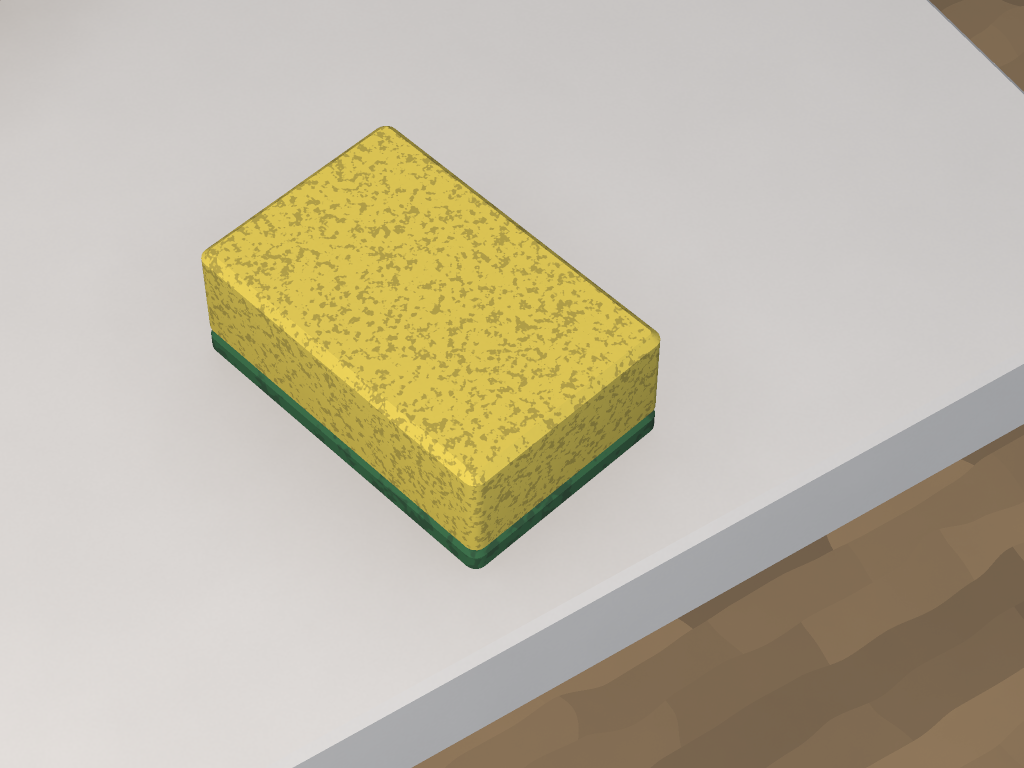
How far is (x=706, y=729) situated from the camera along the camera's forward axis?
4.355 feet

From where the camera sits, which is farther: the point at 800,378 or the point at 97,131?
the point at 97,131

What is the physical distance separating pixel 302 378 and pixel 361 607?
51 mm

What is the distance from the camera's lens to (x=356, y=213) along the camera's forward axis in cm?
60.7

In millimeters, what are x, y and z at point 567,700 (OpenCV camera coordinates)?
(26, 149, 1337)

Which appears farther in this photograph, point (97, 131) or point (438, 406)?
point (97, 131)

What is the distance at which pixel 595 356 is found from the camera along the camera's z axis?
58.4cm

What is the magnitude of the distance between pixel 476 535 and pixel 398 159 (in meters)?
0.089

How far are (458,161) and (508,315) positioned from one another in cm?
8.0

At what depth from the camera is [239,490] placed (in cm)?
60.3

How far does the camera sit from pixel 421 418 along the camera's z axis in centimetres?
57.4

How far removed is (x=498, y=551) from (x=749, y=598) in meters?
0.792

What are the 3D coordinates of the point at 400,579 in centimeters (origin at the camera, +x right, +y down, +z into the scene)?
(-2.3, 4.1, 59.0)

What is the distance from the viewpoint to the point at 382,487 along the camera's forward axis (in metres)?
0.600

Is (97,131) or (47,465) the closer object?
(47,465)

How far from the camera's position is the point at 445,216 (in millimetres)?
607

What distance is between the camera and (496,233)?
60.4 centimetres

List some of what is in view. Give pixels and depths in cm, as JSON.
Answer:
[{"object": "sponge", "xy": [432, 343], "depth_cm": 58.6}]
